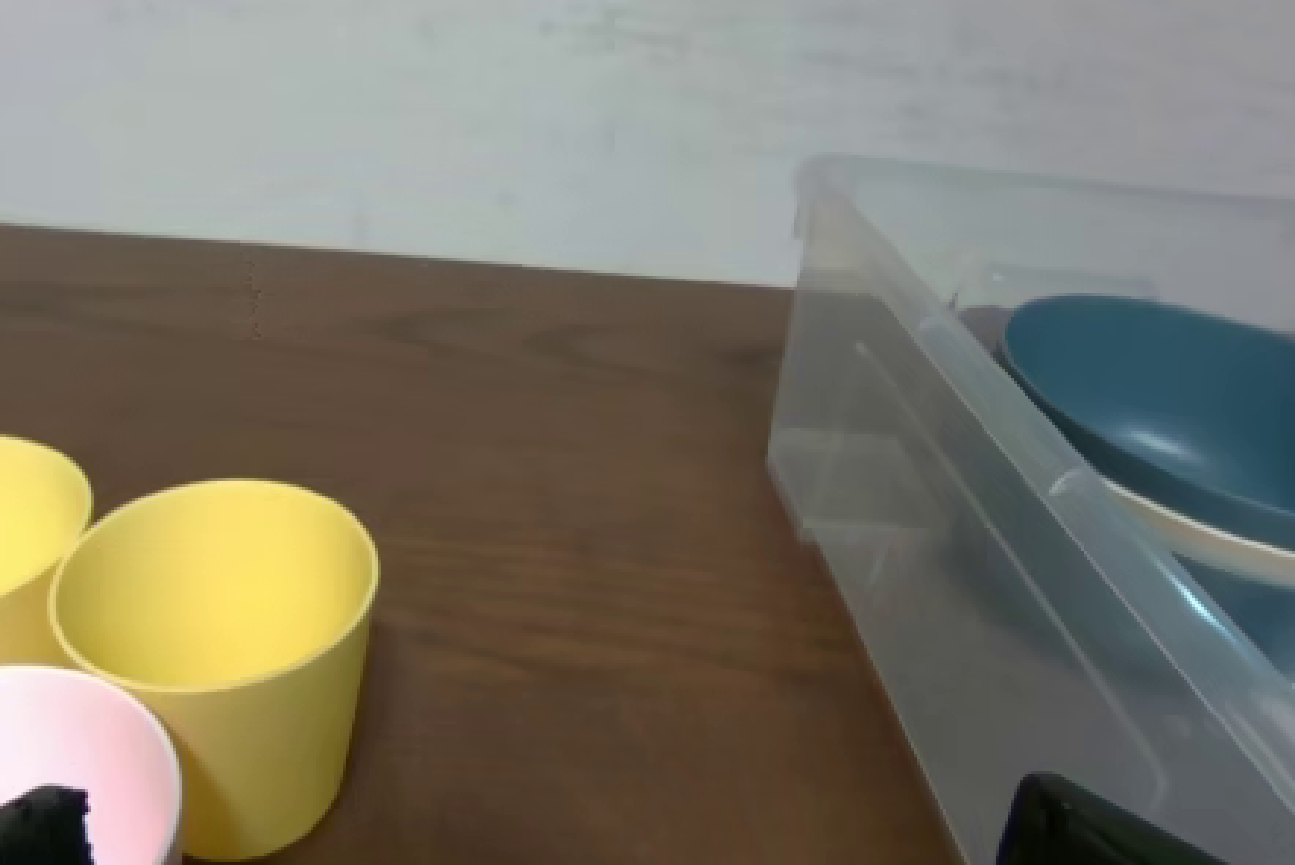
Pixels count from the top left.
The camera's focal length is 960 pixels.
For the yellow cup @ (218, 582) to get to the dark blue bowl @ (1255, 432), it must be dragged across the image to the right.
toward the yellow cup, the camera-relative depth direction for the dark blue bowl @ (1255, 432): closer
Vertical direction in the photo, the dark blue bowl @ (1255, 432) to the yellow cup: down.
